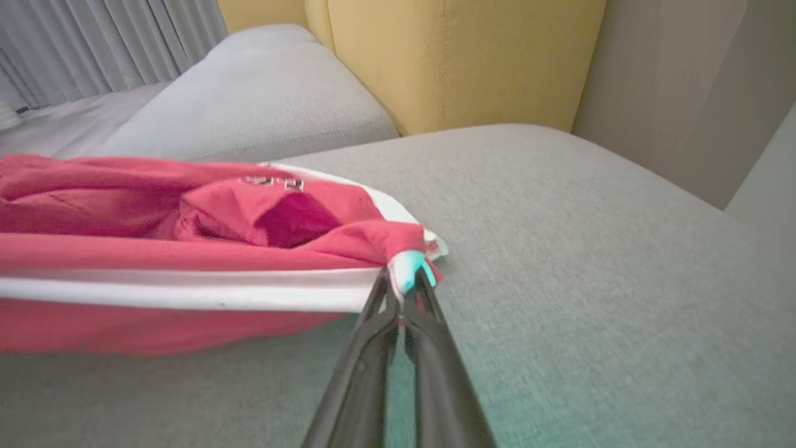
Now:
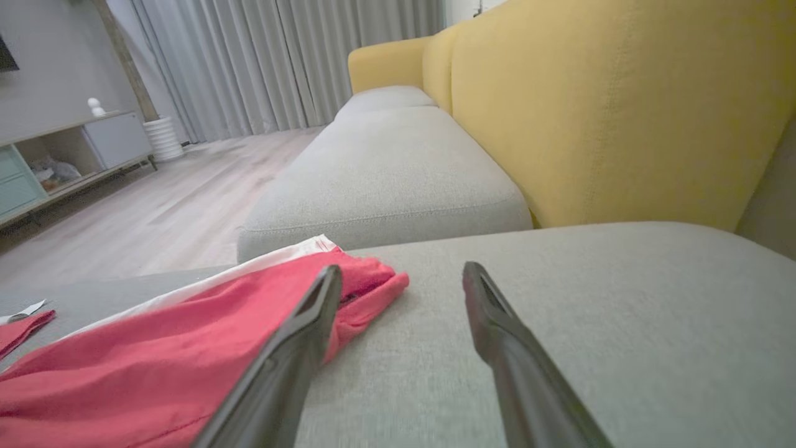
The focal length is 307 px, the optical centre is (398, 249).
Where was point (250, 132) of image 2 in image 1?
[107, 88]
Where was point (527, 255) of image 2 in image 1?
[364, 154]
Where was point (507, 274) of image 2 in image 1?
[340, 169]
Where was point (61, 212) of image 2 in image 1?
out of view
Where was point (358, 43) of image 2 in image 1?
out of view
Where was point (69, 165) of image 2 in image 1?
out of view
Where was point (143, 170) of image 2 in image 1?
out of view
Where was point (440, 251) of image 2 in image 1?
[284, 162]
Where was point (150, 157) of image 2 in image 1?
out of view
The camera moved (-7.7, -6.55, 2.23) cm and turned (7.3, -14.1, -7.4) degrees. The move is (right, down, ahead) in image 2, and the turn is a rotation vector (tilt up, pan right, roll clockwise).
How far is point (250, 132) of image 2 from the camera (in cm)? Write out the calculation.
Match in image 1: (107, 88)
Lens distortion: too large to triangulate
Estimated depth: about 338.5 cm
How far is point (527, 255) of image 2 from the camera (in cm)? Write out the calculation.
Match in image 1: (364, 154)
Lens distortion: small
Without the rotation = (364, 154) rotated by (-7.3, 14.1, 7.4) degrees = (450, 196)
Shift in x = 450 - 527 = -77 px
Pixels from centre = 450 - 398 = 52 px
Depth = (focal length * move right - pixels from centre * move ahead) / shift = (307 * (-7.7) - 52 * 2.23) / (-77) = (-2363.9 - 115.96) / (-77) = -2479.86 / (-77) = 32.2 cm
